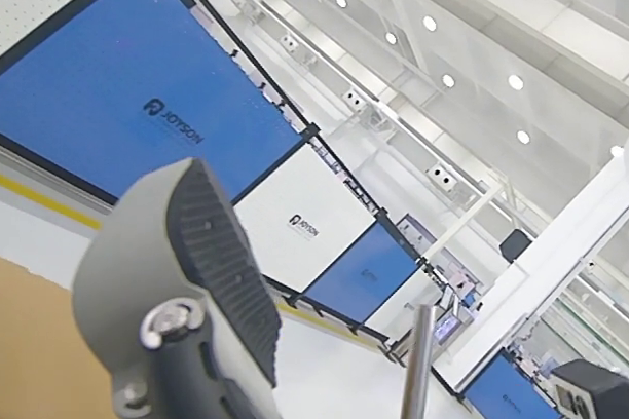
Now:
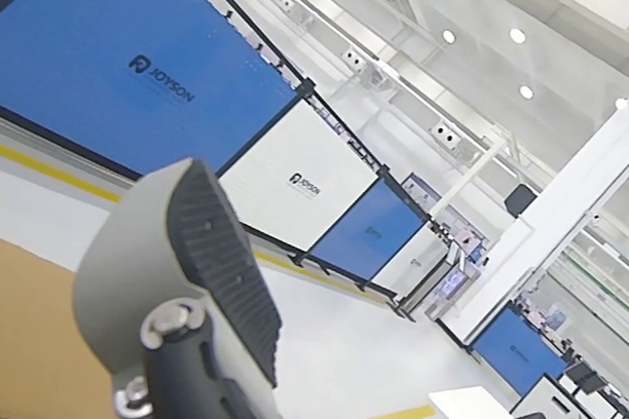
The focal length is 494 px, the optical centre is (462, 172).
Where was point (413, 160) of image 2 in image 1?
[409, 201]
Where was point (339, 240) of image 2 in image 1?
[334, 282]
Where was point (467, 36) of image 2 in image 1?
[466, 81]
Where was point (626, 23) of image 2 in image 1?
[621, 74]
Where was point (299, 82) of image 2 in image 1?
[302, 125]
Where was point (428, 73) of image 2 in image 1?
[426, 115]
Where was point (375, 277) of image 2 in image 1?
[368, 320]
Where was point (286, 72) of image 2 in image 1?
[287, 111]
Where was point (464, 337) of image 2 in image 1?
[455, 384]
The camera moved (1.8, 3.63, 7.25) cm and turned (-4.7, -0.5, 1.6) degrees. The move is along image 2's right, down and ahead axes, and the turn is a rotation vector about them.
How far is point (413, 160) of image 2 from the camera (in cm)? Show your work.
Match in image 1: (409, 201)
Lens distortion: small
Corrected for the turn = (409, 201) rotated by (4.7, 0.5, -1.6) degrees = (414, 162)
Disparity in y = 162 - 160 = 2 px, too small to triangulate
Depth ≈ 1059.5 cm
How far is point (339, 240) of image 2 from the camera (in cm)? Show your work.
Match in image 1: (334, 282)
Lens distortion: small
Corrected for the turn = (334, 282) rotated by (4.7, 0.5, -1.6) degrees = (343, 243)
Disparity in x = 343 - 339 = 4 px, too small to triangulate
Depth ≈ 452.9 cm
